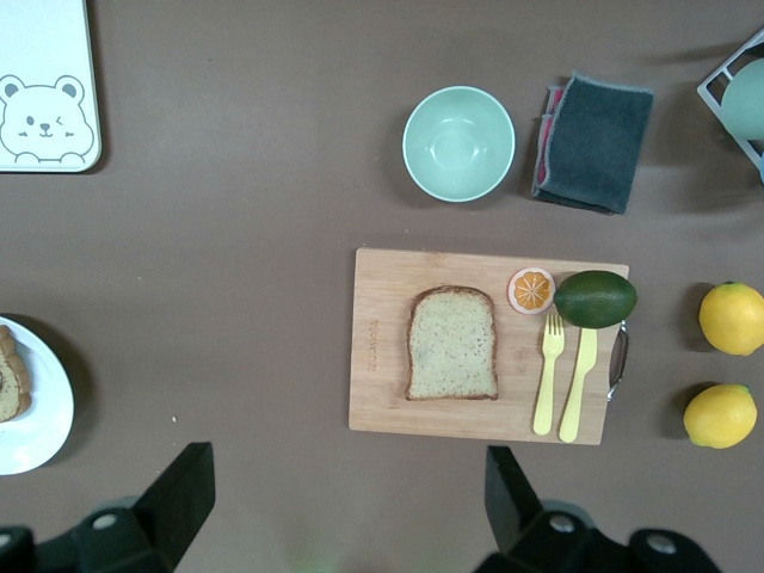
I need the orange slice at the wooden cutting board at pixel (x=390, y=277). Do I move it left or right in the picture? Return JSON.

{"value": "left"}

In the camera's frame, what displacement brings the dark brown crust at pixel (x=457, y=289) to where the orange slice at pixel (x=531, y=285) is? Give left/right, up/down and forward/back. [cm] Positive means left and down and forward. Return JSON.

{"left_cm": -9.0, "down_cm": -0.4, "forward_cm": 0.6}

